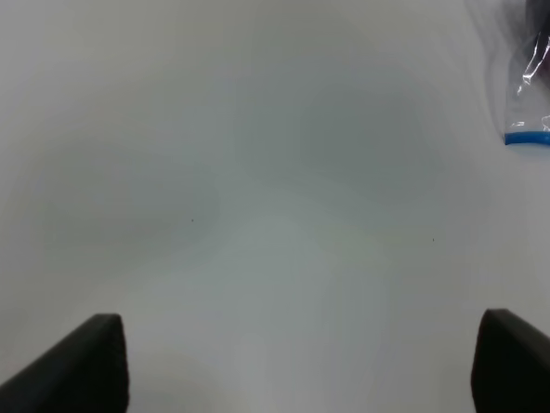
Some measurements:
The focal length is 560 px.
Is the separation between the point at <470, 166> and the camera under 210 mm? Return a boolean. false
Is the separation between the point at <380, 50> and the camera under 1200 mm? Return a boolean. true
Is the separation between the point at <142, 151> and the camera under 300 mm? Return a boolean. false
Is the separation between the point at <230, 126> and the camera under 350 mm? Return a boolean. false
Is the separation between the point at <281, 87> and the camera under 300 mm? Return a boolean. false
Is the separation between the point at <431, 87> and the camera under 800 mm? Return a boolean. true
